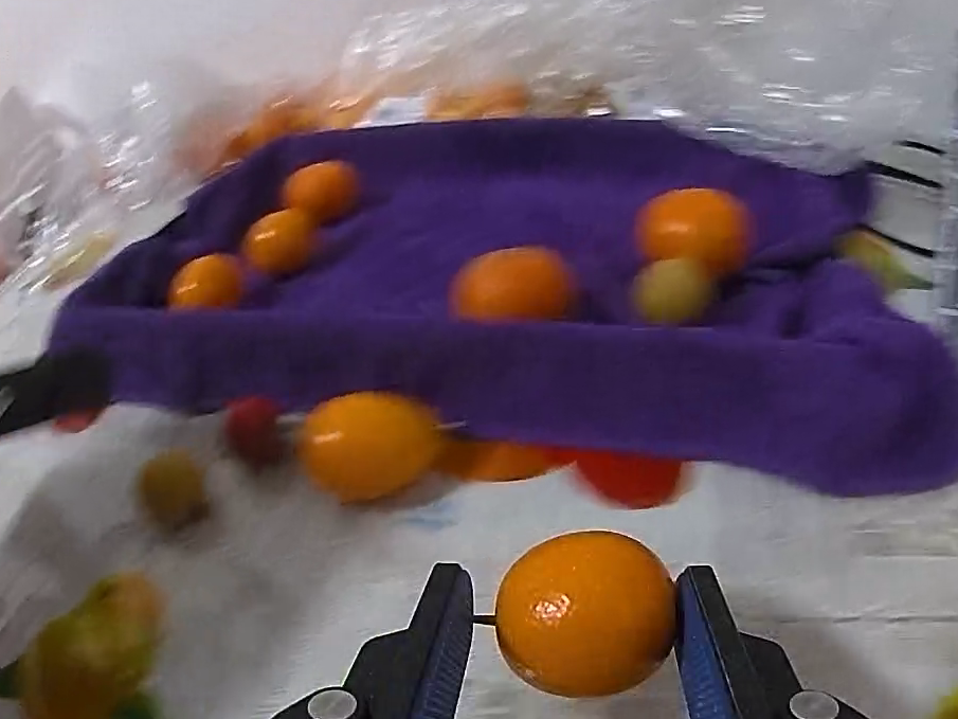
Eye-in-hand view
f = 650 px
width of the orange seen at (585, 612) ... 0.030 meters
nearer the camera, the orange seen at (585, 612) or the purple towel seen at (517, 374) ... the orange
